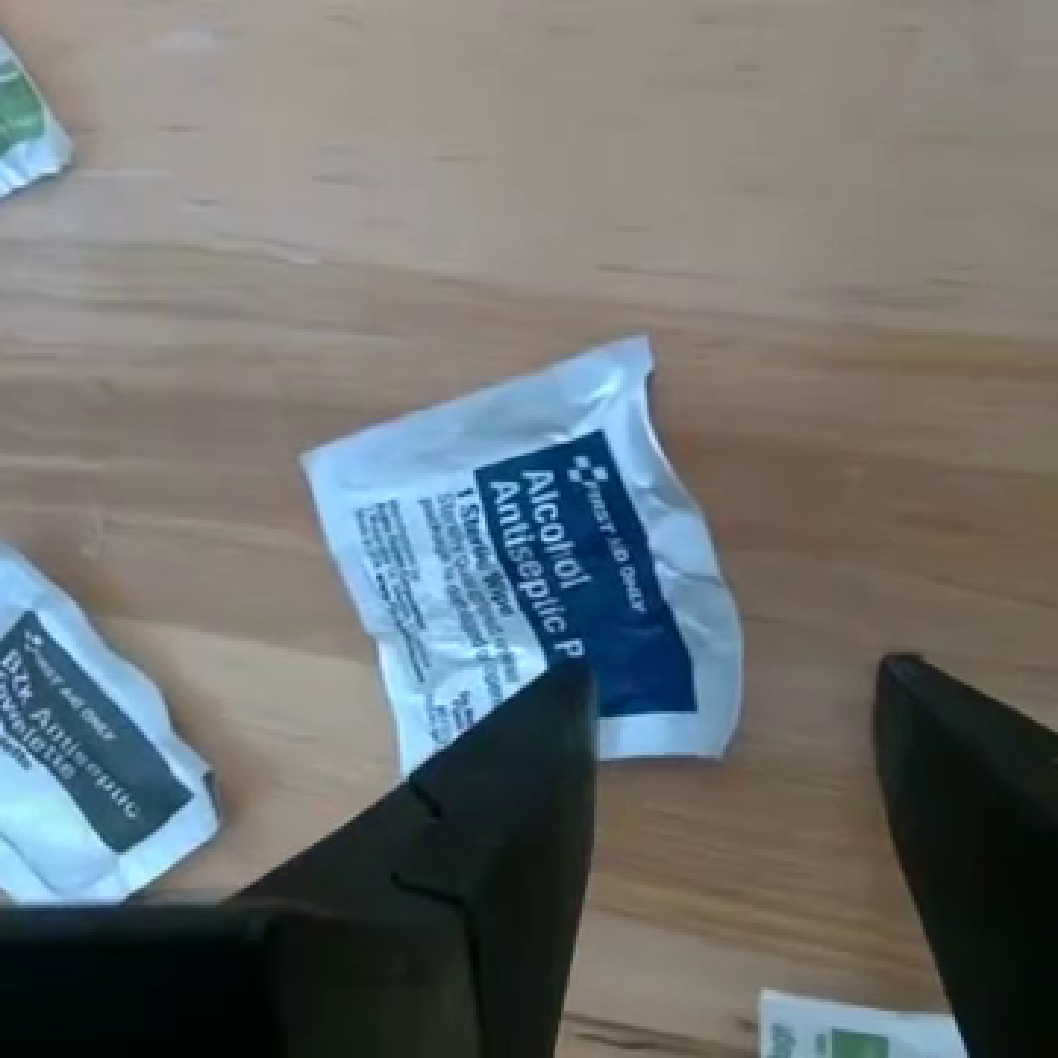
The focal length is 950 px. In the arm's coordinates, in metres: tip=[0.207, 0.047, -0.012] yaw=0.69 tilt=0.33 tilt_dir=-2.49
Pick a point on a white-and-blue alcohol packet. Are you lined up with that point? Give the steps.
White-and-blue alcohol packet: pixel (539, 574)
Going straight down, the gripper lands at: (750, 693)
Gap right in the picture ~ -0.025 m
Gap up in the picture ~ 0.013 m
Picture right, in the arm's axes = (cos(yaw), sin(yaw)) = (cos(0.69), sin(0.69)) = (0.771, 0.637)
Picture up, in the arm's axes = (-sin(yaw), cos(yaw)) = (-0.637, 0.771)
Move = gap right * picture right + gap up * picture up = -0.025 * (0.771, 0.637) + 0.013 * (-0.637, 0.771) = (-0.028, -0.006) m
New position = tip + move = (0.207, 0.047) + (-0.028, -0.006) = (0.179, 0.041) m
Distance to move = sqrt((-0.028)**2 + (-0.006)**2) = 0.029 m
Lined up (within 0.02 m)? 0.029 >= 0.02, so no
